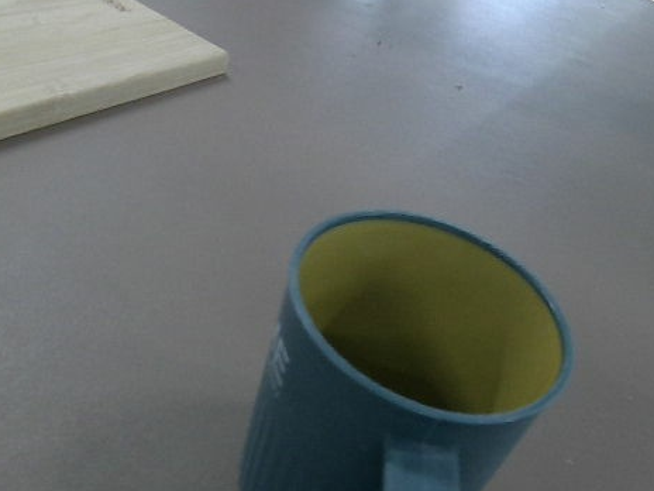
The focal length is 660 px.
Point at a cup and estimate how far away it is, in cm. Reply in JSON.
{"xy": [420, 349], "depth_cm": 22.7}
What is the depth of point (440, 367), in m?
0.23
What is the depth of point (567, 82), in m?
0.67
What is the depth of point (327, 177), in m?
0.41
